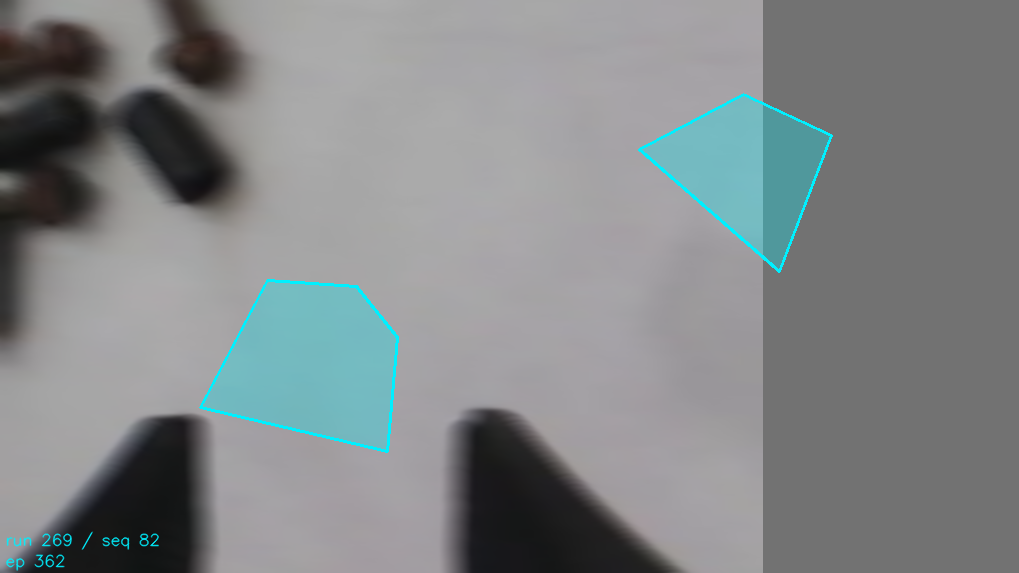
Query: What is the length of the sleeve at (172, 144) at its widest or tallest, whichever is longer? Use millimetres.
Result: about 37 millimetres
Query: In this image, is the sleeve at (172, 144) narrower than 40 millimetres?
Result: yep
